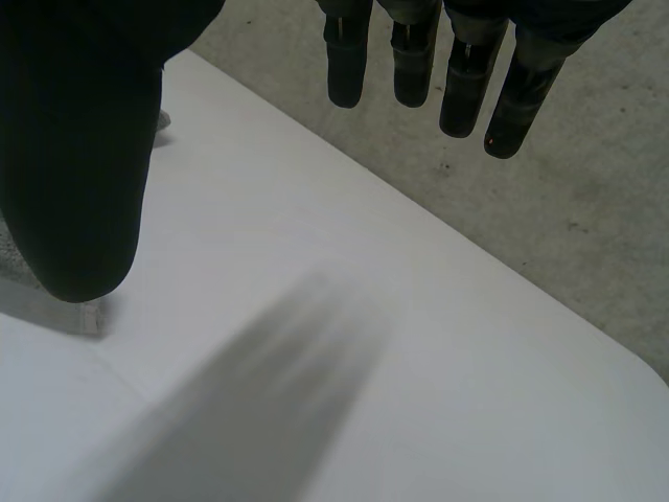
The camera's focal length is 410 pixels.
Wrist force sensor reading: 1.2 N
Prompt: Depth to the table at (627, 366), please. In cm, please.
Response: 57.5 centimetres

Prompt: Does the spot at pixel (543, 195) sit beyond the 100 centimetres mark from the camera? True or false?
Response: False

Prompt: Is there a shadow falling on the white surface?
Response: Yes, a soft grey shadow falls across the white surface.

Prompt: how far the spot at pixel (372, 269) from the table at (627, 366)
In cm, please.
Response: 42.0 centimetres

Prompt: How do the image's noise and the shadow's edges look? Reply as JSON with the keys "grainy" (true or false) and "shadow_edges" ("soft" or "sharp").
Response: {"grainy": true, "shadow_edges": "soft"}

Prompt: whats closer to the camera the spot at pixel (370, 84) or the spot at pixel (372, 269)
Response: The spot at pixel (372, 269)

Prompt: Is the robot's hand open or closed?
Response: It is open.

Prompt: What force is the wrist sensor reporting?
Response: 1.2 N

